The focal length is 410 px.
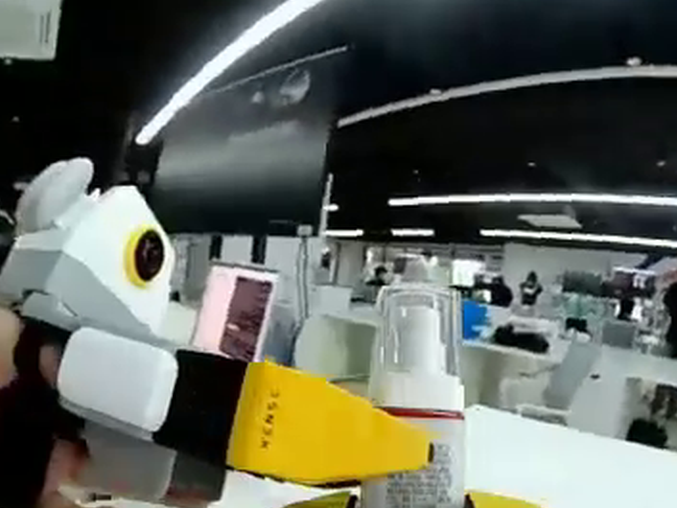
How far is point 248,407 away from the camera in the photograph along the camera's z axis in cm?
8.6

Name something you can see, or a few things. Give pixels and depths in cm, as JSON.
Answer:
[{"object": "bottle", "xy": [415, 499], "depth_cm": 8.6}]

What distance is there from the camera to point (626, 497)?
52.0 centimetres

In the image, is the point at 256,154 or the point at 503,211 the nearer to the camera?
the point at 256,154

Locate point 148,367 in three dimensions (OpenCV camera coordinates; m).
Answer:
(-0.047, 0.025, 0.089)

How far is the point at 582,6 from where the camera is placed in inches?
69.64

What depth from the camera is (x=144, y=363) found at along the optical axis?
8.9 centimetres

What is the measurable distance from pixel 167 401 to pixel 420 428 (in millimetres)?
66

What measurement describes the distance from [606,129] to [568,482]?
3361mm

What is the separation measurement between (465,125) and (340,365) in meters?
2.655

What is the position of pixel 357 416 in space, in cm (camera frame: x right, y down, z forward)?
(0.4, 3.8, 8.9)

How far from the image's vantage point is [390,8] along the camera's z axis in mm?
2301

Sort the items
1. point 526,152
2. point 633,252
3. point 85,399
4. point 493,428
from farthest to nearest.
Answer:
point 633,252, point 526,152, point 493,428, point 85,399

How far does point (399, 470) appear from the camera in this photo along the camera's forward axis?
87 millimetres

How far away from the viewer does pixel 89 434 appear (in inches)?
3.98

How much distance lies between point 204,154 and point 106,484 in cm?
86.3

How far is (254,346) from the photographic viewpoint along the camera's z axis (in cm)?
76.6

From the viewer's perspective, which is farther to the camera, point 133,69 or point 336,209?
point 336,209
